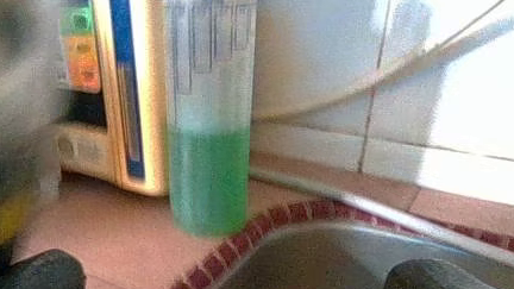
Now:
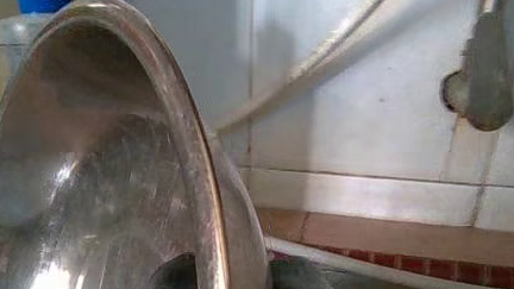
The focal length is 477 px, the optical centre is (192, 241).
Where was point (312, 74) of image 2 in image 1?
[444, 49]
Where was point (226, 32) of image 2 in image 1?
[362, 3]
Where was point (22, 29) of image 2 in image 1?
out of view
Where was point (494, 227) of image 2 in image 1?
out of view
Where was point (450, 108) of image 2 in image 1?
out of view
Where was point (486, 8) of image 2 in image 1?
out of view
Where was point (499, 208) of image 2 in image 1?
out of view
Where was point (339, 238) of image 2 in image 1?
[447, 213]
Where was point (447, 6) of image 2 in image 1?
out of view
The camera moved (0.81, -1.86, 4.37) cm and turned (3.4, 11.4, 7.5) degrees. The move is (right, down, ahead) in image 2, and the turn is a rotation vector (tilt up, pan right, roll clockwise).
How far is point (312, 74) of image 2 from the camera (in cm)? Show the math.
In image 1: (444, 49)
Lens distortion: small
Corrected for the turn = (444, 49) rotated by (-3.4, -11.4, -7.5) degrees = (307, 71)
Disparity in x = 307 − 312 = -5 px, too small to triangulate
Depth ≈ 38.1 cm
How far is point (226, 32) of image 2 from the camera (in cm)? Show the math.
In image 1: (362, 3)
Lens distortion: small
Corrected for the turn = (362, 3) rotated by (-3.4, -11.4, -7.5) degrees = (230, 34)
Disparity in x = 230 − 226 = 4 px, too small to triangulate
Depth ≈ 38.7 cm
